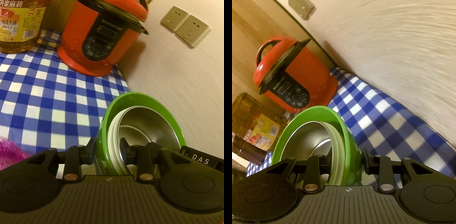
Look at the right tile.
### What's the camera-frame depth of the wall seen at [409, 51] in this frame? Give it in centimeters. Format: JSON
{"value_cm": 11.4}

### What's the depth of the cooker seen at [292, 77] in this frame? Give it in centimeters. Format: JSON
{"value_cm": 31.8}

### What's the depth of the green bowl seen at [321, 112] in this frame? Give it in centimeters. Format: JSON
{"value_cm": 16.2}

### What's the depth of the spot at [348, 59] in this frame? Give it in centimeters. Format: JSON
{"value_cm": 35.7}

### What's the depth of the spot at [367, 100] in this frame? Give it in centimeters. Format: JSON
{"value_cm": 32.1}

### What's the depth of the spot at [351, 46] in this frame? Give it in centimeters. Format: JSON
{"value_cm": 25.0}

